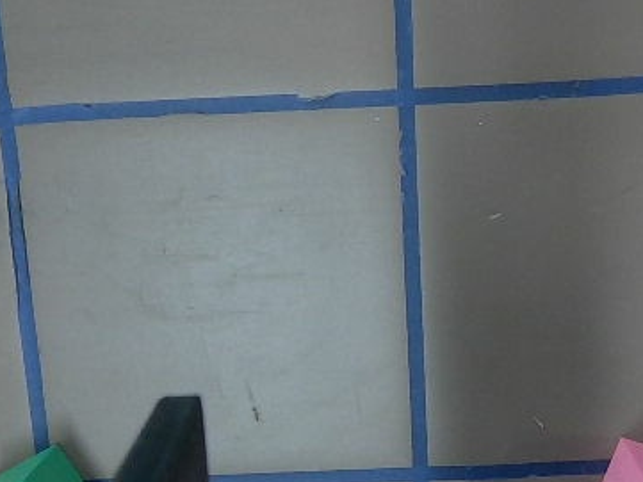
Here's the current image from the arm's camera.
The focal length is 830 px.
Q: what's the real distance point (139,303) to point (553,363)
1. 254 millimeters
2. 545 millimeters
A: 1. 254 millimeters
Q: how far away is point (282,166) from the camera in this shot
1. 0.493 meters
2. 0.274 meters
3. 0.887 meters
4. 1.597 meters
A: 1. 0.493 meters
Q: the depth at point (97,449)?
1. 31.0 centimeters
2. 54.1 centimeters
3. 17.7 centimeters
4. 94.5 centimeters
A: 2. 54.1 centimeters
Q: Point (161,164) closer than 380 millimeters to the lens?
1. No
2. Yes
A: 1. No
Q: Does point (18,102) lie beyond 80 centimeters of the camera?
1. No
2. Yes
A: 1. No
